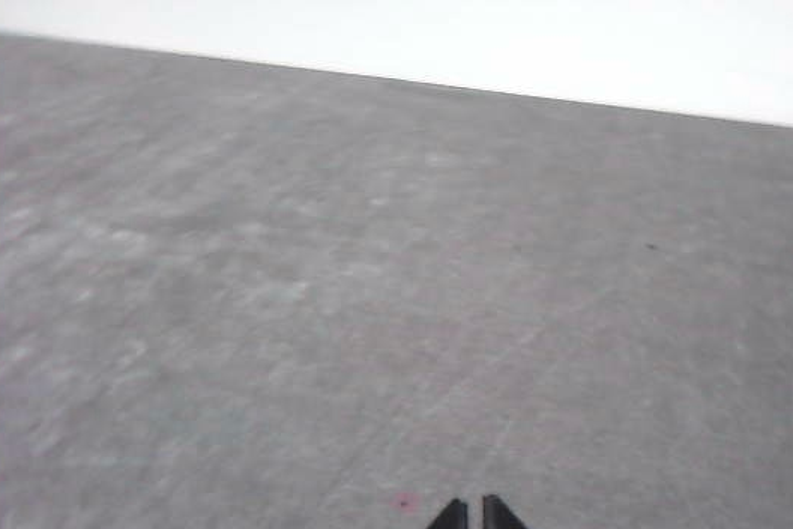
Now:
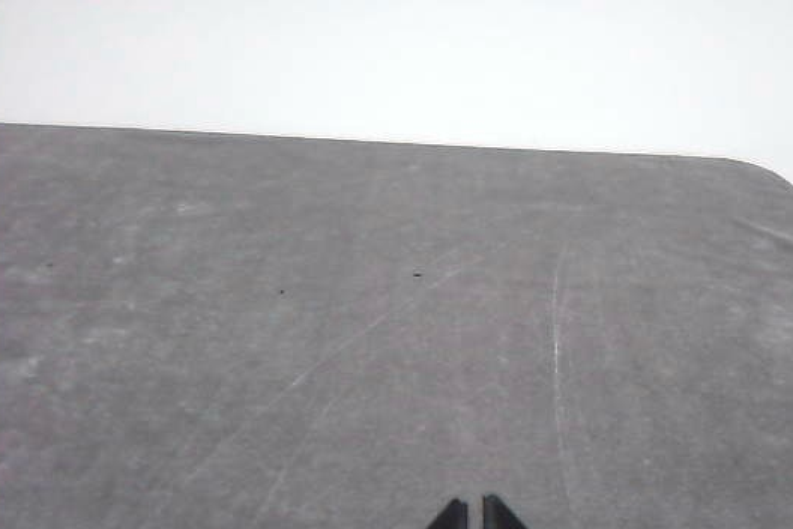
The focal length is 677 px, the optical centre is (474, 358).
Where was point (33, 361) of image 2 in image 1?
[303, 285]
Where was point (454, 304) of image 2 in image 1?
[688, 281]
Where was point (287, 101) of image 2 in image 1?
[536, 60]
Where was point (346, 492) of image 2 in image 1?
[568, 452]
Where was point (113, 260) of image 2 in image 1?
[371, 202]
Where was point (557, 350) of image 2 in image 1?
out of view
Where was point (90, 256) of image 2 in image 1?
[352, 196]
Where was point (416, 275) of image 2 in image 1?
[651, 247]
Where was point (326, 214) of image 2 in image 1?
[563, 176]
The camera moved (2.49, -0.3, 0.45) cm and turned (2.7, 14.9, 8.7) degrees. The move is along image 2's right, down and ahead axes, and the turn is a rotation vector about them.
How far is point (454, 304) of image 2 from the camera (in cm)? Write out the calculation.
Same point in image 1: (688, 281)
Lens distortion: small
Without the rotation = (688, 281) rotated by (-2.7, -14.9, -8.7) degrees = (494, 299)
Disparity in x = 494 − 454 = 40 px
Pixels from centre = 494 − 474 = 20 px
Depth = (focal length × move right − pixels from centre × move ahead) ÷ disparity = (677 × 2.49 − 20 × 0.45) ÷ 40 = (1685.73 − 9) ÷ 40 = 1676.73 ÷ 40 = 41.9 cm
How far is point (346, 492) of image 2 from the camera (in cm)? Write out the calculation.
Same point in image 1: (568, 452)
Lens distortion: small
Without the rotation = (568, 452) rotated by (-2.7, -14.9, -8.7) degrees = (407, 482)
Disparity in x = 407 − 346 = 61 px
Pixels from centre = 407 − 474 = -67 px
Depth = (focal length × move right − pixels from centre × move ahead) ÷ disparity = (677 × 2.49 − (-67) × 0.45) ÷ 61 = (1685.73 − (-30.15)) ÷ 61 = 1715.88 ÷ 61 = 28.1 cm
